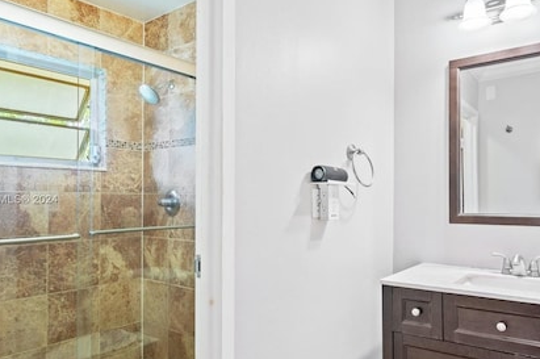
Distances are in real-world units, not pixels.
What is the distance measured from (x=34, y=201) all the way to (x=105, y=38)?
1.01 meters

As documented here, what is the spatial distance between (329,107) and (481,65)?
861 millimetres

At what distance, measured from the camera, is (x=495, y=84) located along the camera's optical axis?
191cm

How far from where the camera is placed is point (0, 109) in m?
2.34

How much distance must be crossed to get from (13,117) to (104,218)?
0.73m

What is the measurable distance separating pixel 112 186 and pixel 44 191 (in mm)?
361

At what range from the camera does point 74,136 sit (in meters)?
2.51

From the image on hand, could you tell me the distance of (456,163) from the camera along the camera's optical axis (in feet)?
6.49

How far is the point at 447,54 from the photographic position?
2.04 m

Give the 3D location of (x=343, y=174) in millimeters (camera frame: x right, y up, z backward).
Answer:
(309, 19, -1637)

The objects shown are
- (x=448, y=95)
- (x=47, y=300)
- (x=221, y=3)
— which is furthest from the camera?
(x=47, y=300)

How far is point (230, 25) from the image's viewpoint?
1.31m

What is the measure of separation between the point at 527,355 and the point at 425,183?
38.9 inches

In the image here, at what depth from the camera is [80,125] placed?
2515 mm

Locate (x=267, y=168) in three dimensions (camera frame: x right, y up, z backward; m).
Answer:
(0.00, 0.03, -1.43)

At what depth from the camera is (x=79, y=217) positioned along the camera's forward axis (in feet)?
8.26

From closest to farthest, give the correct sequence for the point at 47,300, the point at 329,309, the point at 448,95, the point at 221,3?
1. the point at 221,3
2. the point at 329,309
3. the point at 448,95
4. the point at 47,300

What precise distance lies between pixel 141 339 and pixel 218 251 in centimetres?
178

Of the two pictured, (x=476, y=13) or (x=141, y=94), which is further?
(x=141, y=94)

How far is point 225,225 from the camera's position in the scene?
1.26 m

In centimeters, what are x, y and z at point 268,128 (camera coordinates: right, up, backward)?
(0, 18, -144)

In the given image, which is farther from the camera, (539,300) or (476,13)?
(476,13)

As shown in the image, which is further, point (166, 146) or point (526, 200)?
point (166, 146)
